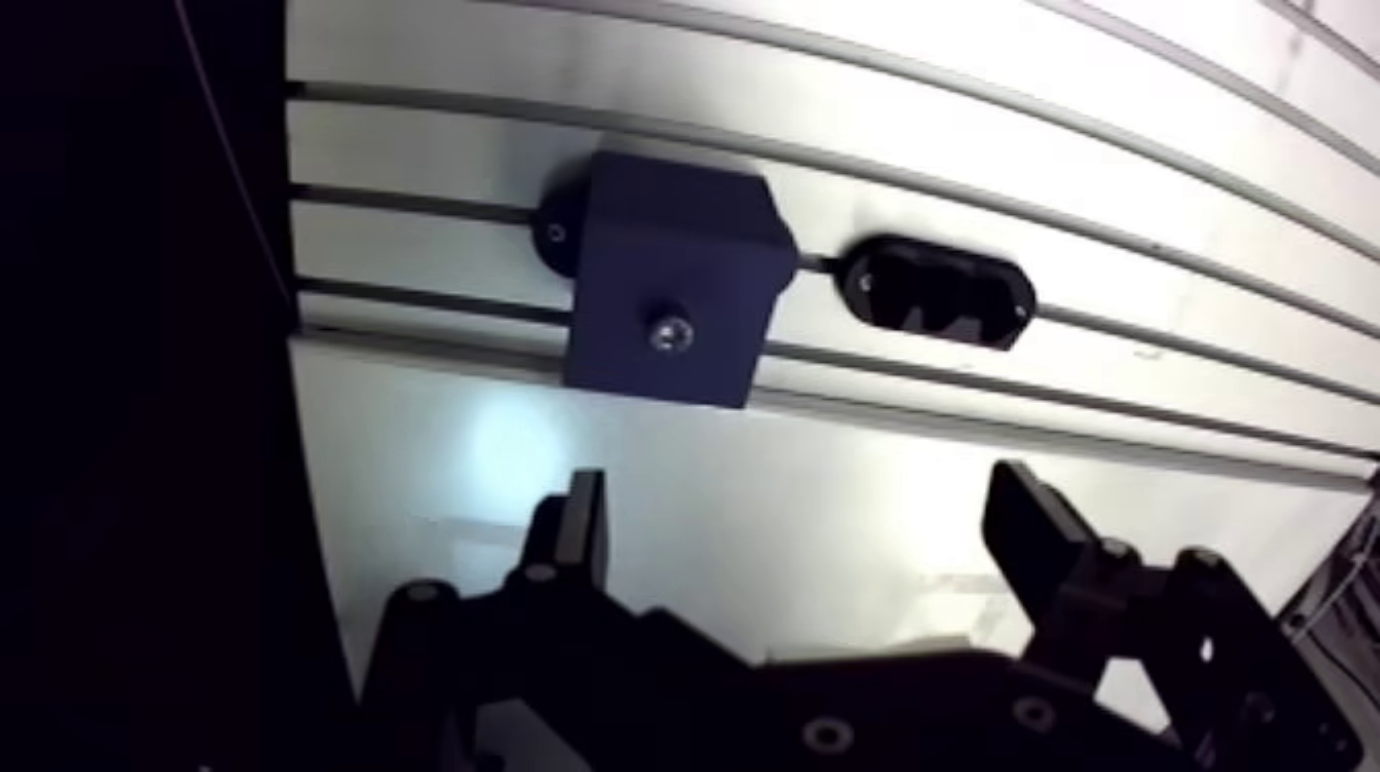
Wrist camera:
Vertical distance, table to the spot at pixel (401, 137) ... 0.0 cm
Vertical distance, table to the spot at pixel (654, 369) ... 6.6 cm
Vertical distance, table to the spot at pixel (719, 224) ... 5.4 cm
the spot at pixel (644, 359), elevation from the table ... 6.6 cm
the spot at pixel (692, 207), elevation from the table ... 4.4 cm
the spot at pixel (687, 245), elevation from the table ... 6.7 cm
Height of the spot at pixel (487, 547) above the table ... 0.0 cm
